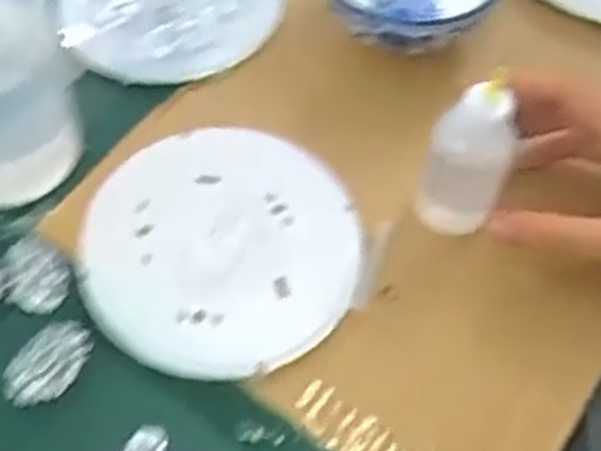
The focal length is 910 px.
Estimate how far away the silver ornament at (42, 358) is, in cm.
39.9
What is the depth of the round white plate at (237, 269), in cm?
43.0
